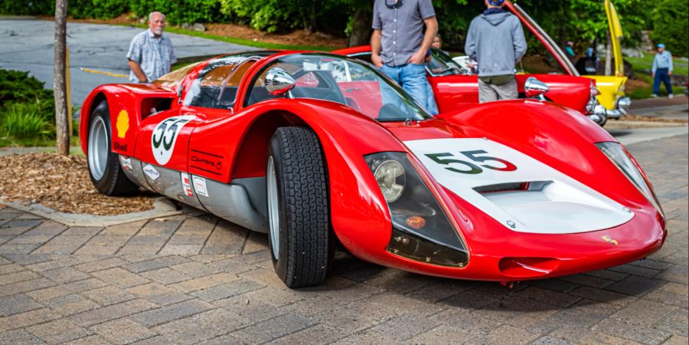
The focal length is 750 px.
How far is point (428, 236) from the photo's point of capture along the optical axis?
3.06 meters

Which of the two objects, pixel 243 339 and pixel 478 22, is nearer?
pixel 243 339

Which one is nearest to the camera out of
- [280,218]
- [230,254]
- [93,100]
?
[280,218]

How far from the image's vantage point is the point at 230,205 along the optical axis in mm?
3979

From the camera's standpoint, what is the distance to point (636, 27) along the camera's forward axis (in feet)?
78.9

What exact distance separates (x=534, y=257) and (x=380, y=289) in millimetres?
817

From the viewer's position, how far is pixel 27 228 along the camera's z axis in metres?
4.61

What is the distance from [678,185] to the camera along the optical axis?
6625 millimetres

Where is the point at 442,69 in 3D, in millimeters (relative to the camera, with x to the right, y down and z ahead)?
(1066, -1116, 8086)

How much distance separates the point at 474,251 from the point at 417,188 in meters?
0.36

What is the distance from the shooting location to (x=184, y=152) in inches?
168

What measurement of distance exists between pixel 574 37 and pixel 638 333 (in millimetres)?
27461

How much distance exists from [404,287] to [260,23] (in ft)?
69.4

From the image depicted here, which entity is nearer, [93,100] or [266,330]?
[266,330]

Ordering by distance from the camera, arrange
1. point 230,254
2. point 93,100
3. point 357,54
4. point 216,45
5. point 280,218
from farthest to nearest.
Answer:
point 216,45, point 357,54, point 93,100, point 230,254, point 280,218

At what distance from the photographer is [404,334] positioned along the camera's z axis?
9.64 ft

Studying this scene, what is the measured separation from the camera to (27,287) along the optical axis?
3.45 metres

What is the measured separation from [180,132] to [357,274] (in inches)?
55.4

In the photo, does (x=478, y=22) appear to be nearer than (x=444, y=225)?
No

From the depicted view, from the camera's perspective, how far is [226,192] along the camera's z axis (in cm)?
394

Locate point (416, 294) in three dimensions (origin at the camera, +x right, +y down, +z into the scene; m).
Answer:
(0.33, 0.57, 3.46)

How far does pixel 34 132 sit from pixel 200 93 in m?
4.29

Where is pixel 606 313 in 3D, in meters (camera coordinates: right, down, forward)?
(1.15, 0.62, 3.28)
